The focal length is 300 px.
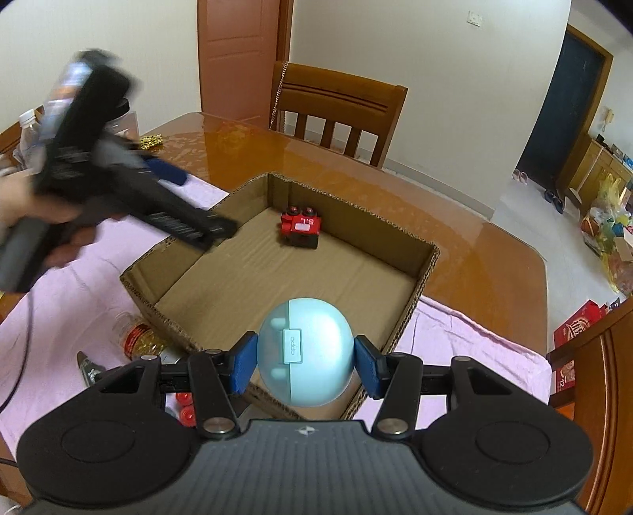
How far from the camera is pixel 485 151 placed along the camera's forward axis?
1.55 metres

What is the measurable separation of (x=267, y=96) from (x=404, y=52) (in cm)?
105.4

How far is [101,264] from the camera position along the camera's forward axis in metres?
0.35

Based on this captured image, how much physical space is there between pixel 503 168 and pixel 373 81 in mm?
1439

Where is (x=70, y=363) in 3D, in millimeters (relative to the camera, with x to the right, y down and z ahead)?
(-283, 110, 253)

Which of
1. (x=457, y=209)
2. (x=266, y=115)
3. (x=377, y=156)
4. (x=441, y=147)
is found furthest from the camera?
(x=266, y=115)

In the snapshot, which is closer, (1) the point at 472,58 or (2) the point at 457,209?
(2) the point at 457,209

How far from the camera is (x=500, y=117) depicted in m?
1.34

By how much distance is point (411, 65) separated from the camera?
56.12 inches

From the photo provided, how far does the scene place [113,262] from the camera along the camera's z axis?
35.3 centimetres

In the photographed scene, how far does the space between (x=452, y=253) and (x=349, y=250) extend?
17.8 centimetres

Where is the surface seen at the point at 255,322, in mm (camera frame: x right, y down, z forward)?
(-56, 54, 307)

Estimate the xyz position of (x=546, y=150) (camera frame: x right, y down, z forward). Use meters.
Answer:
(2.846, -1.441, 2.427)

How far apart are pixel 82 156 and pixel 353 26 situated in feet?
6.67

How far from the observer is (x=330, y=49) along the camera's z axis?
5.266ft

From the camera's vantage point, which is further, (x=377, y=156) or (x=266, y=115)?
(x=266, y=115)

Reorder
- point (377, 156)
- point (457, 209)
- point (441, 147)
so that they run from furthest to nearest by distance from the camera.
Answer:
point (441, 147)
point (377, 156)
point (457, 209)

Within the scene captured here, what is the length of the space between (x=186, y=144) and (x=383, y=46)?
1.61 meters

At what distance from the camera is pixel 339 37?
150.4 centimetres

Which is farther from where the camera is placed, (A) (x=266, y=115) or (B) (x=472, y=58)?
(A) (x=266, y=115)

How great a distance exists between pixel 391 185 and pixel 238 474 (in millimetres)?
552

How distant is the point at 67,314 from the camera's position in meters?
0.29

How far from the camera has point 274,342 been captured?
0.451ft
